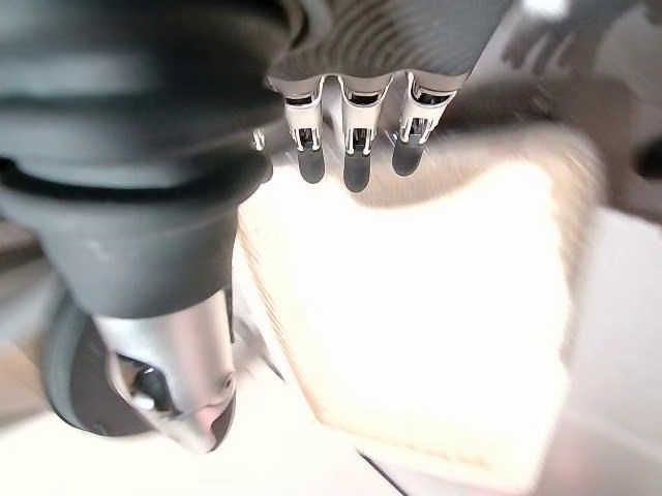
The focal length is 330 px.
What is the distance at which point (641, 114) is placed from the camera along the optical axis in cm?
18.2

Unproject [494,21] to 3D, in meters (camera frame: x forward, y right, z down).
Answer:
(0.073, 0.040, -0.054)

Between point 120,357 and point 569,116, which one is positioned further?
point 569,116

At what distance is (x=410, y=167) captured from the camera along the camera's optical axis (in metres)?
0.184

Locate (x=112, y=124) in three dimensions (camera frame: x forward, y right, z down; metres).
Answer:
(0.050, -0.031, -0.021)

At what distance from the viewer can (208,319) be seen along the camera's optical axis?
116mm

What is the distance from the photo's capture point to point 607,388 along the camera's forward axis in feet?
0.929

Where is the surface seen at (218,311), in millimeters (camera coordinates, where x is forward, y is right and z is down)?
(119, -35, 17)

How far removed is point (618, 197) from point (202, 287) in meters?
0.258

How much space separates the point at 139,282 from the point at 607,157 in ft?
0.863

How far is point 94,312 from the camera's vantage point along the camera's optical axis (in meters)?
0.103

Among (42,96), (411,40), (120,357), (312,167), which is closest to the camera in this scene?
(42,96)

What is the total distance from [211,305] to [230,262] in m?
0.017

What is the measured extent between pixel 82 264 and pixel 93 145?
0.048m

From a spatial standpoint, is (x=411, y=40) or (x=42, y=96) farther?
(x=411, y=40)

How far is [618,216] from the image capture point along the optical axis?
0.700 feet

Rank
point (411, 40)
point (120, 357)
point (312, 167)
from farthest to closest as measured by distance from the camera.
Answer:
1. point (312, 167)
2. point (120, 357)
3. point (411, 40)

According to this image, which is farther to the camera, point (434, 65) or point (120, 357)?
point (120, 357)

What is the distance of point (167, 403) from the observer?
0.134 m

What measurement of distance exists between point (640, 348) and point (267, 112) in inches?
13.27

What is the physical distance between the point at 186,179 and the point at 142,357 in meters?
0.074

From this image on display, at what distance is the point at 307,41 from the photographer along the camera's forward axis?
6.9 centimetres

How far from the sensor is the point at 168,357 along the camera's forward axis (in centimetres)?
11.8
